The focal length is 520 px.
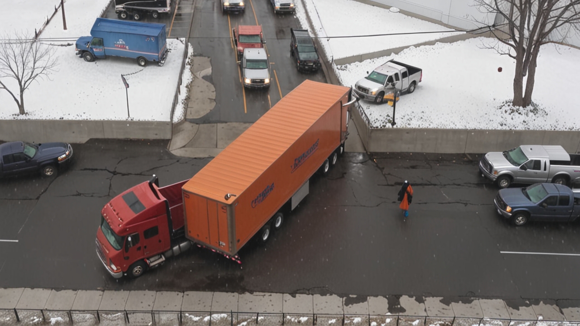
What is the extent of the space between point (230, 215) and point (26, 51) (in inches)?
955

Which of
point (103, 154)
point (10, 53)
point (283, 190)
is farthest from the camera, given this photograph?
point (10, 53)

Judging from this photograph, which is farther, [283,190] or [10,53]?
[10,53]

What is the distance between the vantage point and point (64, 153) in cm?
2306

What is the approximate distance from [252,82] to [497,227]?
646 inches

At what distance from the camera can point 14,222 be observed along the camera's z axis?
20.0m

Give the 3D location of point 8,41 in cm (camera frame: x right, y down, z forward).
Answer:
(-1864, -805, 3472)

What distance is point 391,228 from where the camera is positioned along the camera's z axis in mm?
20344

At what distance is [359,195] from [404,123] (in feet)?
21.7

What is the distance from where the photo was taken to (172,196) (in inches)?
720

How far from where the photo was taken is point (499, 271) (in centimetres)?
1839

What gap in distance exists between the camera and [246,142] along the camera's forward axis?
18969 mm

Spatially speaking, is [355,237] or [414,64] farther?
[414,64]

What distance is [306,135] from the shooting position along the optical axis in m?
19.8

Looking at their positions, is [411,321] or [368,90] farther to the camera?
[368,90]

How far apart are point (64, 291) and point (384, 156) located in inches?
605

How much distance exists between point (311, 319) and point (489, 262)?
23.4 feet

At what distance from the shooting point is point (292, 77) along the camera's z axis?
33.2m

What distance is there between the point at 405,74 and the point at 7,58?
2147cm

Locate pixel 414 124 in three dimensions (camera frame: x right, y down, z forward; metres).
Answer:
(6.41, -1.97, 27.03)

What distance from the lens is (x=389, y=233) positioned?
65.7ft

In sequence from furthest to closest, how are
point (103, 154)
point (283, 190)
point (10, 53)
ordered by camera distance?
point (10, 53)
point (103, 154)
point (283, 190)

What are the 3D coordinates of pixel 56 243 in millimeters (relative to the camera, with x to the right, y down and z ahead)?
(-8456, 2912, 18984)
